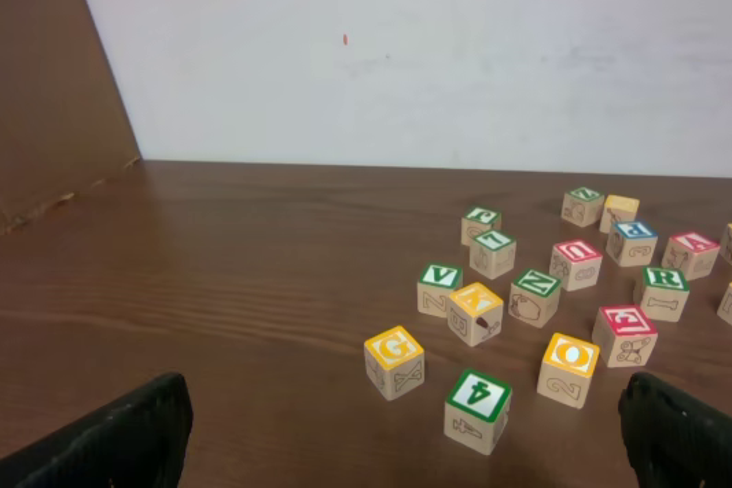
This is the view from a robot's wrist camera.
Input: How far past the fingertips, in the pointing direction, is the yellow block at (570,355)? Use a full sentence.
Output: The along-axis distance from the fingertips to the yellow block at (570,355) works out to 149 millimetres.
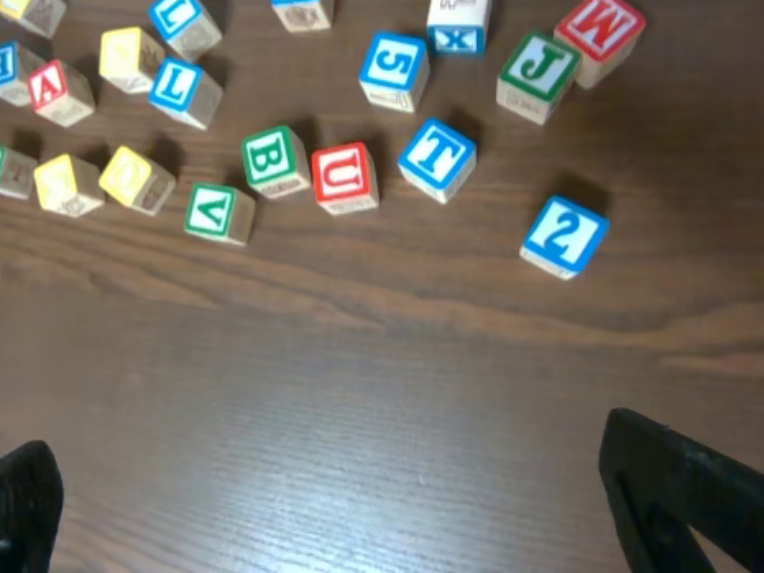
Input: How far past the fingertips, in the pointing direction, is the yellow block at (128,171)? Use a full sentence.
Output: The along-axis distance from the fingertips to the yellow block at (128,171) works out to 258 millimetres.
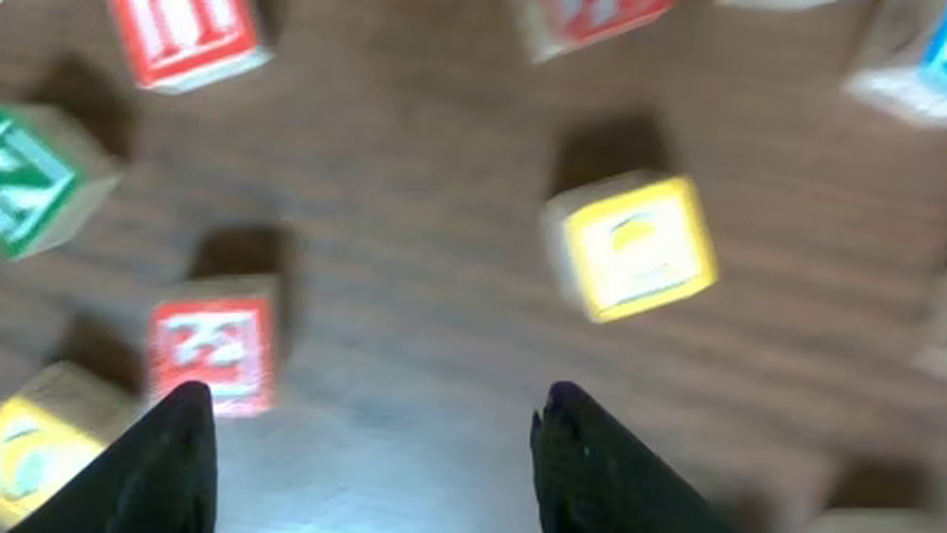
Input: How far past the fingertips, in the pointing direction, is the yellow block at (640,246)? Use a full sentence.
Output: The along-axis distance from the fingertips to the yellow block at (640,246) works out to 87 millimetres.
